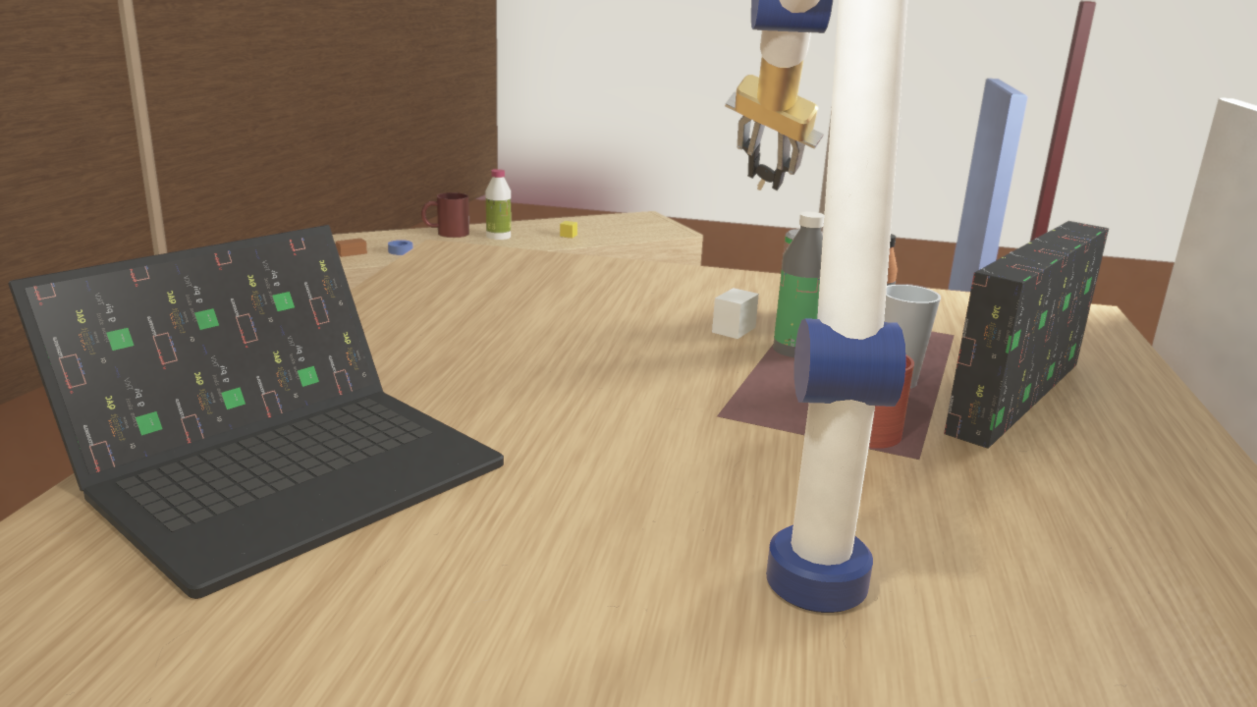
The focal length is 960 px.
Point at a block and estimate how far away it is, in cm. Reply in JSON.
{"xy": [735, 312], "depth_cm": 128.3}
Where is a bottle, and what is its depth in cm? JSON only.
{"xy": [798, 283], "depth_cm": 120.2}
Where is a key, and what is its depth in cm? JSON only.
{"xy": [765, 175], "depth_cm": 116.6}
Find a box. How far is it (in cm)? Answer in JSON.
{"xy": [1023, 330], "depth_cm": 100.3}
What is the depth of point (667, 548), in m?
0.82
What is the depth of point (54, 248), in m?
3.16
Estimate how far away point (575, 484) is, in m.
0.91
